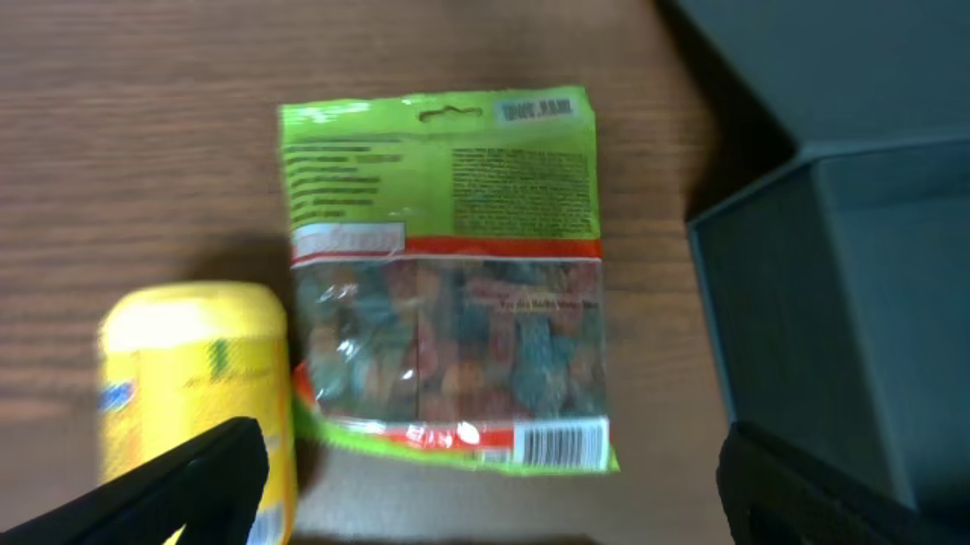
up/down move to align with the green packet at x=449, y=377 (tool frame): 4.6 centimeters down
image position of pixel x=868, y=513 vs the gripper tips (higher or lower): lower
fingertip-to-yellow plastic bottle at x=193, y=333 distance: 11.1 centimeters
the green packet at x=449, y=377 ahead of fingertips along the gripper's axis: 8.1 centimeters
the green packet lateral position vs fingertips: 1.5 centimeters left
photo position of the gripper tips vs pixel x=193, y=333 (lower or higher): lower
